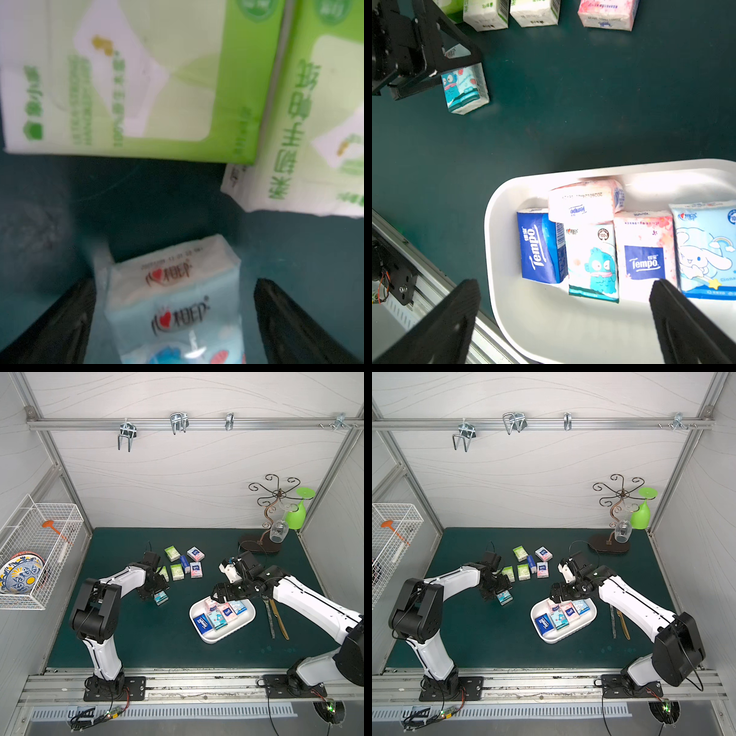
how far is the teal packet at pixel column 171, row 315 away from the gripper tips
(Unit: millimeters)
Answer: 23
